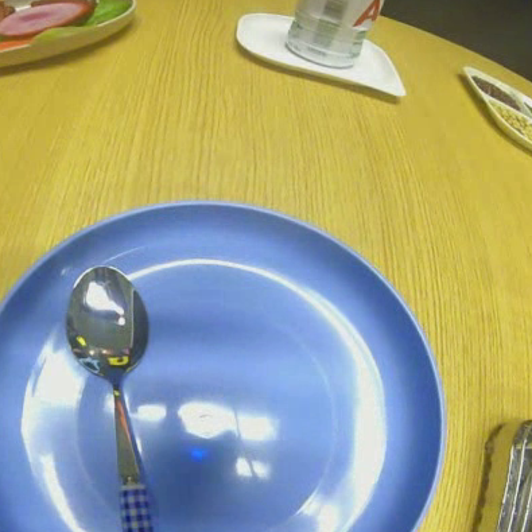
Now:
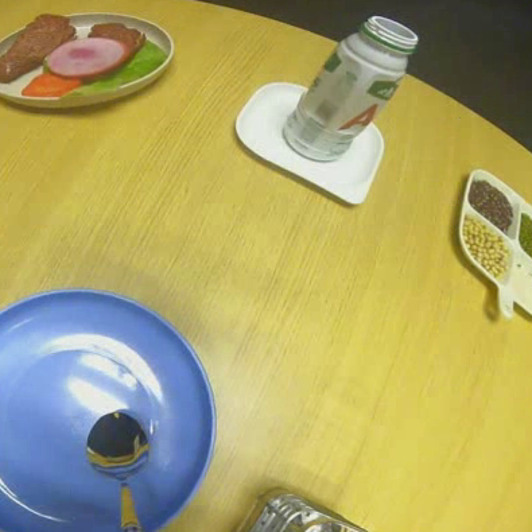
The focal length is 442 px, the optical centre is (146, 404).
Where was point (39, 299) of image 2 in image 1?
[93, 237]
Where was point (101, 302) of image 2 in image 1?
[198, 214]
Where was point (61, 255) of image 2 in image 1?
[98, 188]
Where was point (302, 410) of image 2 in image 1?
[485, 318]
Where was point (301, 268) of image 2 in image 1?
[392, 160]
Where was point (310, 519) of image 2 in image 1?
out of view
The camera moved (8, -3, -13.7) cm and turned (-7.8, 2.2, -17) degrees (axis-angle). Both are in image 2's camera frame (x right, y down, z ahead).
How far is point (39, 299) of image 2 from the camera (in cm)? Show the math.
Same point in image 1: (93, 237)
Lens distortion: too large to triangulate
Depth by eye ≈ 30.5 cm
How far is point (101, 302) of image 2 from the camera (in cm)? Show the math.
Same point in image 1: (198, 214)
Lens distortion: too large to triangulate
Depth by eye ≈ 31.1 cm
